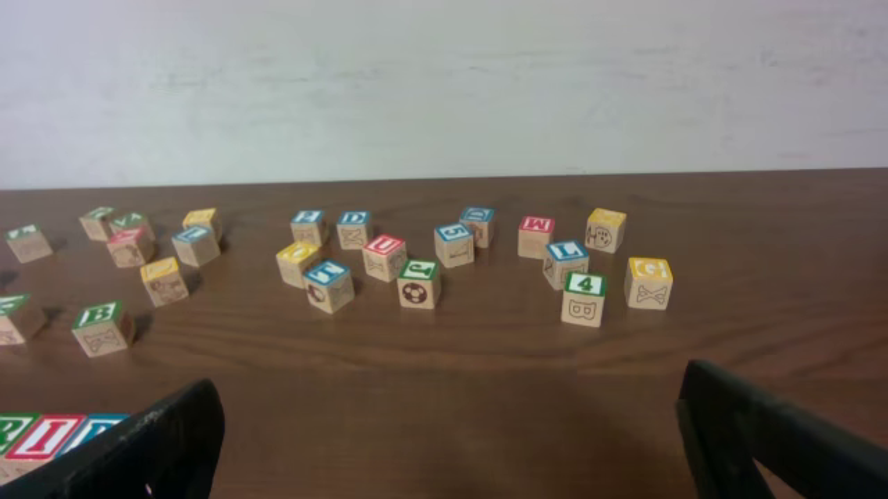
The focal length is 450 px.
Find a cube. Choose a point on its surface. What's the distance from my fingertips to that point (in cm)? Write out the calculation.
Where the fingertips would meet: at (438, 412), depth: about 9.5 cm
Cube: at (645, 286), depth: about 35.4 cm
Ahead = object depth - fingertip depth = 35.4 - 9.5 = 25.9 cm
Right of the fingertips: about 16.3 cm
Down from the fingertips: about -0.4 cm
Straight-line distance = sqrt(ahead^2 + right^2 + down^2) = sqrt(25.9^2 + 16.3^2 + (-0.4)^2) = 30.6 cm
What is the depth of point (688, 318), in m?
0.350
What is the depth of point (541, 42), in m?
0.531
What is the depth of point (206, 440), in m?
0.087
